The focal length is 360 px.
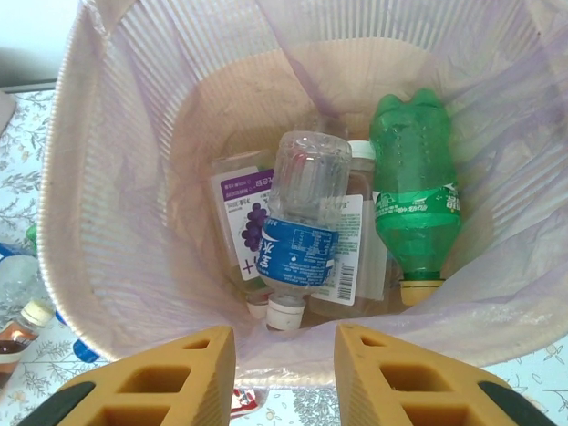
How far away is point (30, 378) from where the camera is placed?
44.7 centimetres

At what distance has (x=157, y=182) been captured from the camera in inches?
10.67

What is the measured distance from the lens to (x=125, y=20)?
23.4 cm

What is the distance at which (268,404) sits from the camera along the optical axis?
395mm

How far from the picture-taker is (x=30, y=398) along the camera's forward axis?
0.439 metres

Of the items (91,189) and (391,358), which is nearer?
(391,358)

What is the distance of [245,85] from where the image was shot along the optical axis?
0.337m

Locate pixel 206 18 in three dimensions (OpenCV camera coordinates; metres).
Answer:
(-0.058, -0.146, 0.267)

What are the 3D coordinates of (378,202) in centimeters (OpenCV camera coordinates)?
(7.5, -0.9, 28.4)

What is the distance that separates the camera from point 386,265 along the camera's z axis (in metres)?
0.308

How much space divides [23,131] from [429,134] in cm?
61.9

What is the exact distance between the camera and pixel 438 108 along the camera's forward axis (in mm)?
273

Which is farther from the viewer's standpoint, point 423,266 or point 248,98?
point 248,98

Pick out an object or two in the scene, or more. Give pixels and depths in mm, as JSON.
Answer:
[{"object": "green plastic bottle", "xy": [414, 189], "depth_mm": 262}, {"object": "tall beige pink-lined bin", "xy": [109, 176], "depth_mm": 218}]

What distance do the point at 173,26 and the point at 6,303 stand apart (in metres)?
0.454

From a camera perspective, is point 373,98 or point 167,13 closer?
point 167,13

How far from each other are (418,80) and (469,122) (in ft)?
0.233

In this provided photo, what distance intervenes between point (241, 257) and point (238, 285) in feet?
0.094
